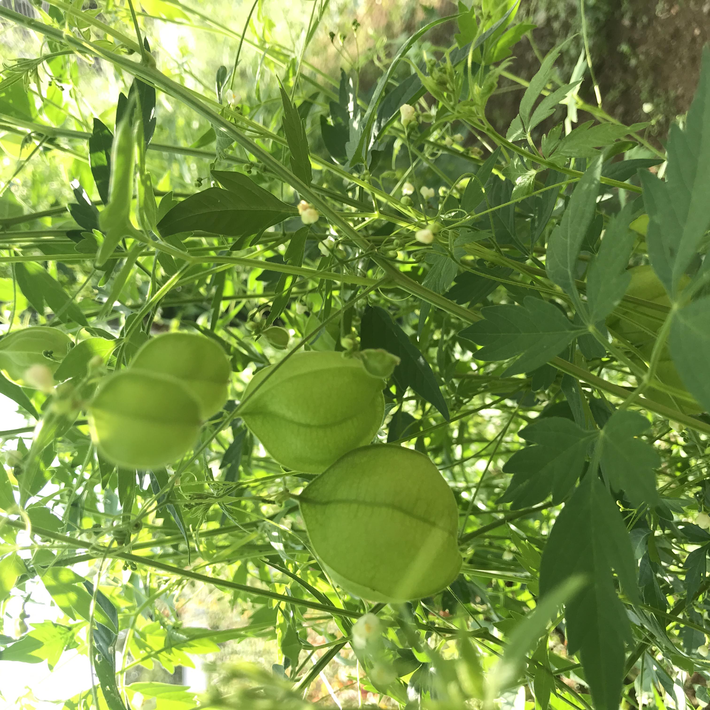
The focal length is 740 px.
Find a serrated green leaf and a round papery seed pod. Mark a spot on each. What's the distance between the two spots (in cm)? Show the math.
Serrated green leaf: at (572, 231), depth ≈ 13.8 cm
Round papery seed pod: at (384, 525), depth ≈ 14.0 cm
Offset in the image plane ≈ 6.5 cm
Depth offset = 14.0 - 13.8 = 0.2 cm
Total distance = sqrt(offset in the image plane^2 + depth offset^2) = sqrt(6.5^2 + 0.2^2) = 6.5 cm
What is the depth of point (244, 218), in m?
0.167
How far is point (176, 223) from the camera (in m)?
0.162
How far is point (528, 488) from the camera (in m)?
0.141
